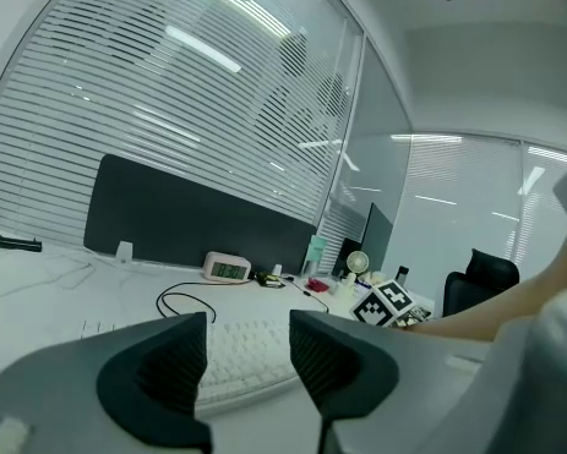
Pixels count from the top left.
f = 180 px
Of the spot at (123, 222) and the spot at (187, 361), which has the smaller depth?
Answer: the spot at (187, 361)
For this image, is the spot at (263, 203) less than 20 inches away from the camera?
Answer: nope
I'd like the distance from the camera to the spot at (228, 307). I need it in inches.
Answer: roughly 15.6 inches
